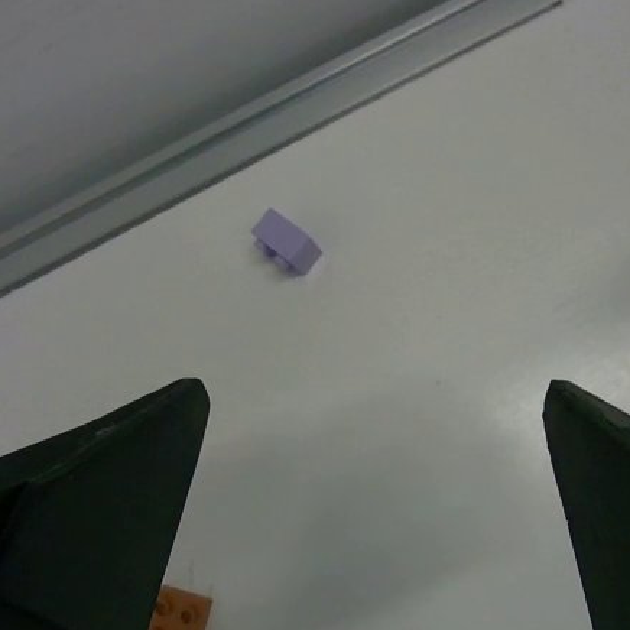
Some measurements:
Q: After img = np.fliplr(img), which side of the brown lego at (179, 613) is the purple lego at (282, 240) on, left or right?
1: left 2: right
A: 1
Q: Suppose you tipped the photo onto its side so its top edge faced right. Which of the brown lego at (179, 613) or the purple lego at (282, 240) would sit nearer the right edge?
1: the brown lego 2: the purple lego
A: 2
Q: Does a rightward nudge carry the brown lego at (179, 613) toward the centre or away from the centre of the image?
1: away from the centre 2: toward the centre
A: 2
